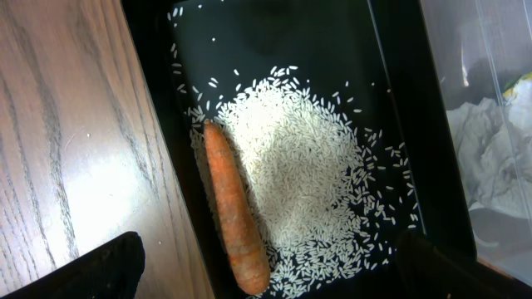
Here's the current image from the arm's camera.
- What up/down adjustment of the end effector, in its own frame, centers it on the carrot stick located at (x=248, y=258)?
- Down 77 millimetres.
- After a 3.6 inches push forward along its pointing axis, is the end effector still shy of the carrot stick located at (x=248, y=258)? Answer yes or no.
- No.
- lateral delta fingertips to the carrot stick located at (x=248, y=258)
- Left 13 millimetres.
